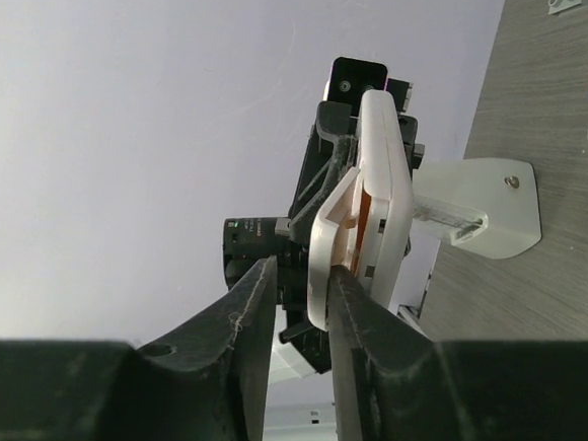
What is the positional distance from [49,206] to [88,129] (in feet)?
0.455

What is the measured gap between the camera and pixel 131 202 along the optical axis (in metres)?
0.716

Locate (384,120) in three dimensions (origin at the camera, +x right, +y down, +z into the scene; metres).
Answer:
(0.038, -0.042, 0.184)

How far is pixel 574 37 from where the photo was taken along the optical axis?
1.603ft

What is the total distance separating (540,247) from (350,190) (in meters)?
0.429

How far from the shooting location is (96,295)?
743 millimetres

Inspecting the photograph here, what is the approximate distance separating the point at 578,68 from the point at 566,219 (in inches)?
6.73

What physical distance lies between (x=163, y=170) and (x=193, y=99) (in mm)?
122

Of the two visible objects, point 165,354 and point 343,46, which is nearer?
point 165,354

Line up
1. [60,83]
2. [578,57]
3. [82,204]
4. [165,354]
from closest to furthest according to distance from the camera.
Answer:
[165,354] < [578,57] < [60,83] < [82,204]

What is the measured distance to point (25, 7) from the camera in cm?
63.7

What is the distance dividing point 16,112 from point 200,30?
30.0 cm

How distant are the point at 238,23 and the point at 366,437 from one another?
698 millimetres

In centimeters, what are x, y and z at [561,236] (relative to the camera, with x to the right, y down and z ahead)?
(28.8, 1.7, 45.9)

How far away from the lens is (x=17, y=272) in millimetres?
719

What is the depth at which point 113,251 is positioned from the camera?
0.730m

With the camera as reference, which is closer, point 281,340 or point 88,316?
point 281,340

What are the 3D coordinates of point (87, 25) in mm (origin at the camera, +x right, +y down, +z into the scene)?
(-302, -286, 651)

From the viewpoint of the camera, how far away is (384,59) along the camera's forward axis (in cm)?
71.2

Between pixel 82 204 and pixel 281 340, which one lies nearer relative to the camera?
pixel 281 340

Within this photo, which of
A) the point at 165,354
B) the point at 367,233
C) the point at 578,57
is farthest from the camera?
the point at 578,57

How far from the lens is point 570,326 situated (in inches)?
16.81

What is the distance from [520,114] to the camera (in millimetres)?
563
